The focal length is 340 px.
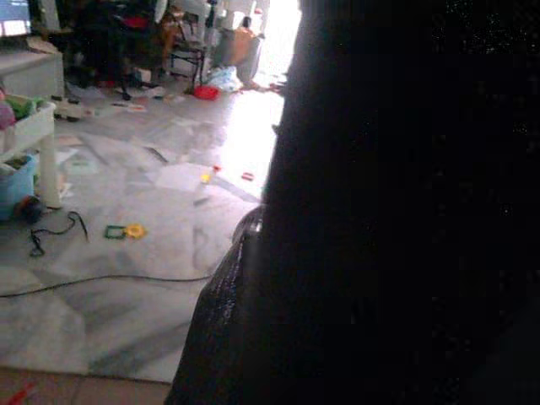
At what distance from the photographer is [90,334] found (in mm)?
923

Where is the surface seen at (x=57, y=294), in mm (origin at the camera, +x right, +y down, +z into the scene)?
(-611, 274, 994)

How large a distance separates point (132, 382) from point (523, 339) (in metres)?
0.981

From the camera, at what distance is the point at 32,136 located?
103.6cm

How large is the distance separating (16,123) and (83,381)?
2.323 ft

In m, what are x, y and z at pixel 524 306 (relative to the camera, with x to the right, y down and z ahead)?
(0.045, 0.019, 0.061)

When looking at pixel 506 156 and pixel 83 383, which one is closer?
pixel 506 156

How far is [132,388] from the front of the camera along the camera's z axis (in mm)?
844

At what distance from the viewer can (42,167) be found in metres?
1.188

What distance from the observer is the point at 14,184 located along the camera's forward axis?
3.767 ft

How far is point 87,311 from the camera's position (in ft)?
3.199

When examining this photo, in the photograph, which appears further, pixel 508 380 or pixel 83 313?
pixel 83 313

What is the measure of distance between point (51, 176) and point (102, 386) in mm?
756

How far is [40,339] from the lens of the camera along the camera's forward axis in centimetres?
88.4

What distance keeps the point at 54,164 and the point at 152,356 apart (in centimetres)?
75.8

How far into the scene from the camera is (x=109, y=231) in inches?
49.64

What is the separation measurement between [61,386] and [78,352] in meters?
0.082

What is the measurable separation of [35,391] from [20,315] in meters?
0.221

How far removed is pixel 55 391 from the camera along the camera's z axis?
80.4 cm

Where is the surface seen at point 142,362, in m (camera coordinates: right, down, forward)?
(-0.332, 0.424, 0.898)
